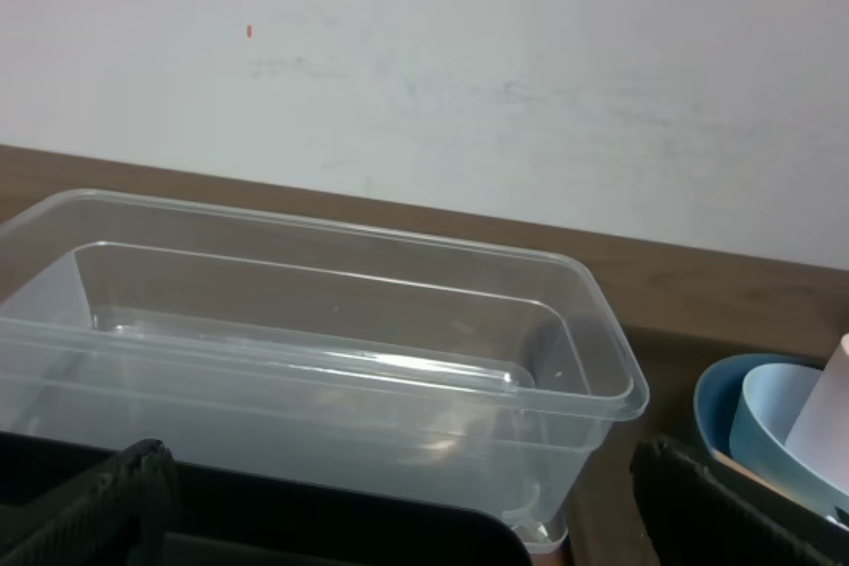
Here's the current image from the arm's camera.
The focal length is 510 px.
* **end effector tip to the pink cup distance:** 0.312 m
